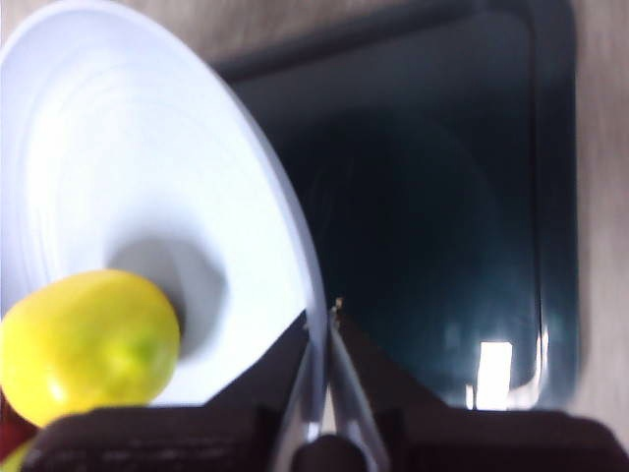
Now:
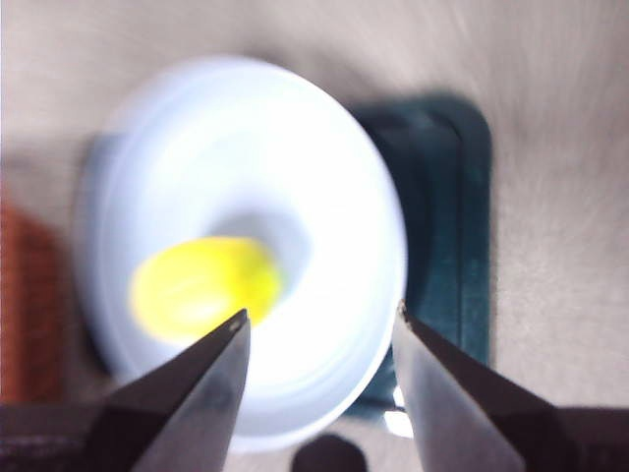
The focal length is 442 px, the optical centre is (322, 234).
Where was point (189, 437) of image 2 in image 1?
on the gripper
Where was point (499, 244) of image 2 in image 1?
[586, 159]
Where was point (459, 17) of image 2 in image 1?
out of view
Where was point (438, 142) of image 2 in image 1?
[501, 36]
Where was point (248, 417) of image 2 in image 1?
hidden
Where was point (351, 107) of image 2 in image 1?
[391, 12]
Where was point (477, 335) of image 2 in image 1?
[558, 276]
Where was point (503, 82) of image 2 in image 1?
out of view
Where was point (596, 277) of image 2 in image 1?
out of view
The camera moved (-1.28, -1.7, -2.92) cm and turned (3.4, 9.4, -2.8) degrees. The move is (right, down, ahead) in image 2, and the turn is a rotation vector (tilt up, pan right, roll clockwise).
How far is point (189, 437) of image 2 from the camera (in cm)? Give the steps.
Match in image 1: it moves with the camera, so can't triangulate
Depth ≈ 8.6 cm
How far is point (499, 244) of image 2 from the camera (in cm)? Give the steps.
Match in image 1: (586, 159)
Lens distortion: small
Without the rotation = (586, 159) rotated by (-3.4, -9.4, 2.8) degrees = (497, 201)
Disparity in y = 201 − 244 = -43 px
Pixels from centre = 201 − 234 = -33 px
Depth = (focal length × move down − pixels from centre × move ahead) ÷ disparity = (442 × (-1.7) − (-33) × (-2.92)) ÷ (-43) = (-751.4 − 96.36) ÷ (-43) = -847.76 ÷ (-43) = 19.7 cm
